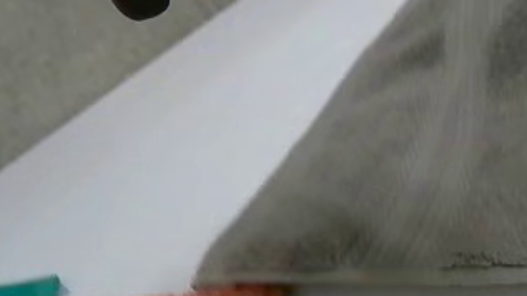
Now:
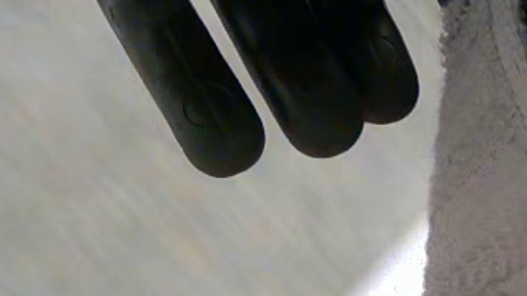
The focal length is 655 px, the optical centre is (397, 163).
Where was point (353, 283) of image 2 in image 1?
[6, 158]
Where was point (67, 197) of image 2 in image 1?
out of view
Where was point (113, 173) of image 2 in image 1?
out of view
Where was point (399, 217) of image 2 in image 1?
[74, 92]
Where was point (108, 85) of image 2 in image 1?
out of view
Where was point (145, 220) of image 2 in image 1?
out of view
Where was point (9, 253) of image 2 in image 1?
out of view
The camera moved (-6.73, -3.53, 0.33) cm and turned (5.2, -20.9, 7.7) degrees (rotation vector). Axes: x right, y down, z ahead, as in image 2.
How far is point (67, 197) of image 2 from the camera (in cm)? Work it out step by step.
Same point in image 1: out of view, so can't triangulate
Estimated depth: about 55.3 cm
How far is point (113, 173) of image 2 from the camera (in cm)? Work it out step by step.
Same point in image 1: out of view, so can't triangulate
Estimated depth: about 56.2 cm
